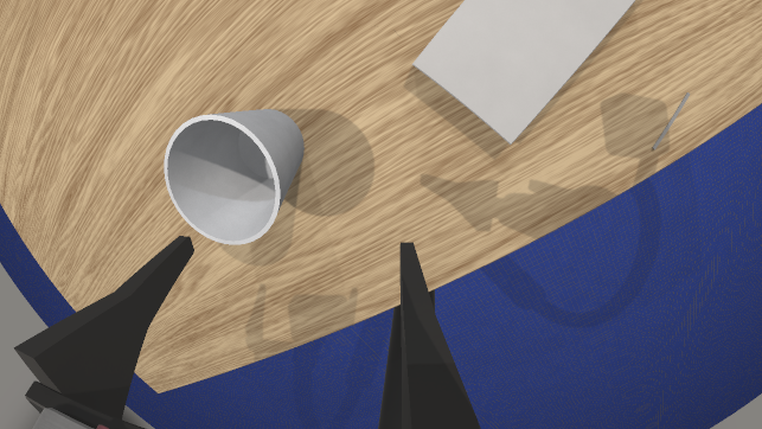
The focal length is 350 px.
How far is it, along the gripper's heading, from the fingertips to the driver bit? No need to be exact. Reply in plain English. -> 0.13 m along the approach axis.
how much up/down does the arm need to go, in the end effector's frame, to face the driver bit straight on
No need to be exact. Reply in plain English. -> Go 0.03 m up.
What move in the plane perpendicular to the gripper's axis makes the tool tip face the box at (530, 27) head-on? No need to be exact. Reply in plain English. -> About 0.12 m right and 0.08 m up.
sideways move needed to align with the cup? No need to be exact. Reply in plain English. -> 0.09 m left or so.
